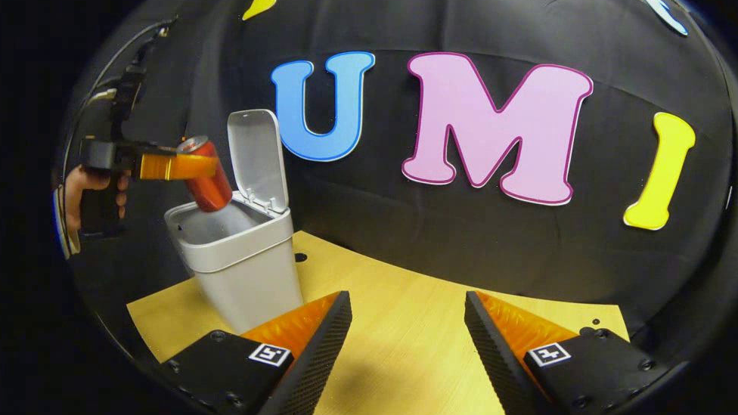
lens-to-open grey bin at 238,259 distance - 12.8 in
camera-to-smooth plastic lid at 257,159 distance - 16.2 in
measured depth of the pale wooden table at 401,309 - 20.2 in
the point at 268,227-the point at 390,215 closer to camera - the point at 268,227
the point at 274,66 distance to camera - 23.0 in
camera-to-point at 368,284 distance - 23.6 in
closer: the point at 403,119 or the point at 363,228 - the point at 403,119
